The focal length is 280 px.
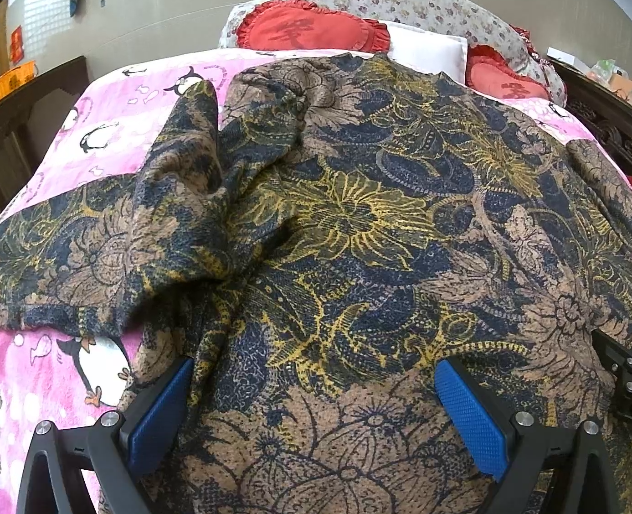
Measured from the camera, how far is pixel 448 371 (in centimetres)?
8.1

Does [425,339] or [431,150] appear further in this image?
[431,150]

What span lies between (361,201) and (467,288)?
0.209 ft

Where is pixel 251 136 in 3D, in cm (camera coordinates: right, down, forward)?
(-3.5, -6.6, 14.1)

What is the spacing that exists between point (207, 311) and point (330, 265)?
0.165 feet

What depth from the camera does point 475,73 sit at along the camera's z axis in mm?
620

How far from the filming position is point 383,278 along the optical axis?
4.28 inches

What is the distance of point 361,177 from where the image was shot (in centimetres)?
14.4

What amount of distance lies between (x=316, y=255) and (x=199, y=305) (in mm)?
49

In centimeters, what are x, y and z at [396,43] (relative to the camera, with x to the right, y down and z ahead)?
(21.0, -57.5, 57.0)

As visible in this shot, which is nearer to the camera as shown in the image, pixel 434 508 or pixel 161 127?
pixel 434 508

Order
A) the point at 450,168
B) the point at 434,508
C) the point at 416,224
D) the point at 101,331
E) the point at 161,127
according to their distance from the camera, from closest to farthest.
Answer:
1. the point at 434,508
2. the point at 101,331
3. the point at 416,224
4. the point at 450,168
5. the point at 161,127

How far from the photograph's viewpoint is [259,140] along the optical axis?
0.464ft

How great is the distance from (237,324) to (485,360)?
0.094 metres

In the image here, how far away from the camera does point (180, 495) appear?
55mm

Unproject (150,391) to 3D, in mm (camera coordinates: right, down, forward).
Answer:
(-51, 40, 68)

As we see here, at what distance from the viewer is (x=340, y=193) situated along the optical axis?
136mm

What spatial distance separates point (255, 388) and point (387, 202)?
0.102 meters

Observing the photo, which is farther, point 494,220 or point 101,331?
point 494,220

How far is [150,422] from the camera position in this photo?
57 millimetres

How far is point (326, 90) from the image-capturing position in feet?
0.577

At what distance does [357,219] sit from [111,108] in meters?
0.270

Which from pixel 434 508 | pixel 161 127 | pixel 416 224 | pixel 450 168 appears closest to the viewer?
pixel 434 508
